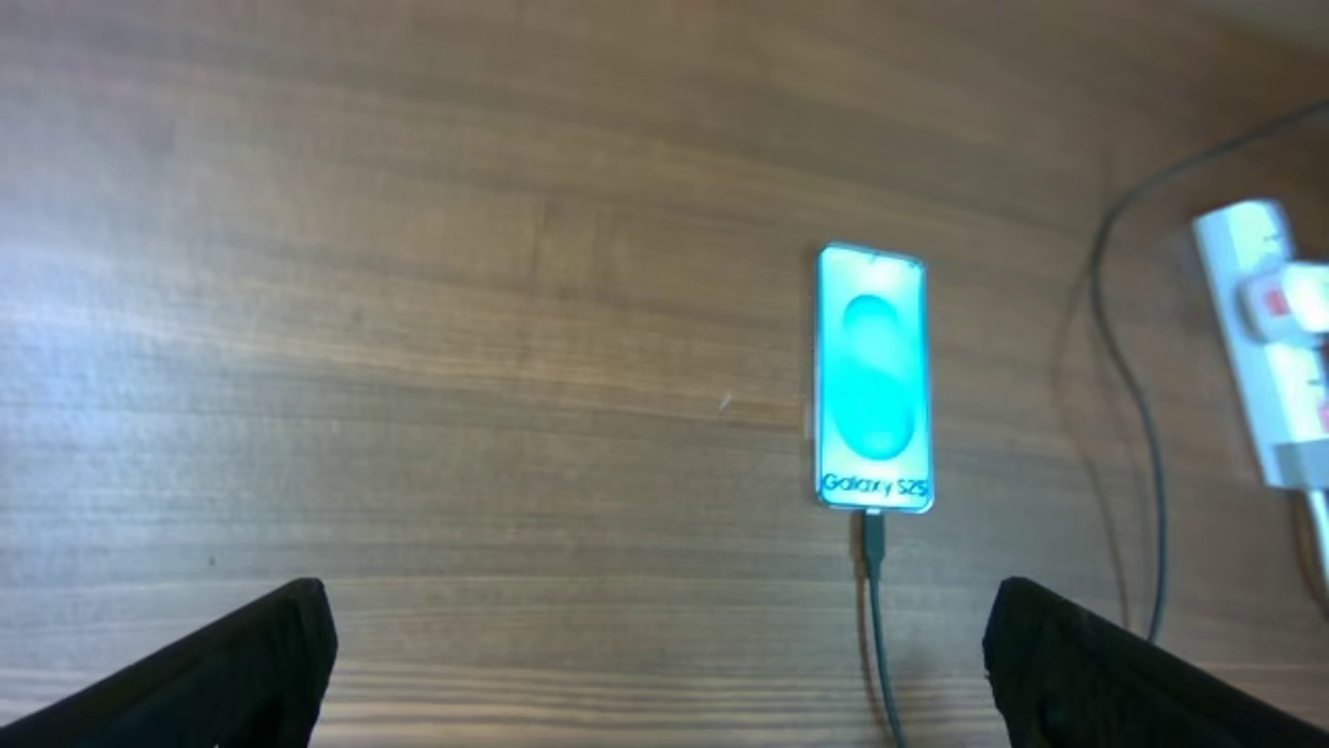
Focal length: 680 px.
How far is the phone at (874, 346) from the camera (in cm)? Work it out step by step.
Physical size ~ 14.7 cm
Edges: (874, 250), (874, 508)
Size in the image = 508 - 250 = 258 px
Depth = focal length * physical size / size in the image = 680 * 14.7 / 258 = 38.7 cm
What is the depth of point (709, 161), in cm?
38.0
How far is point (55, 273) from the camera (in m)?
0.272
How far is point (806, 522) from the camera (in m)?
0.353
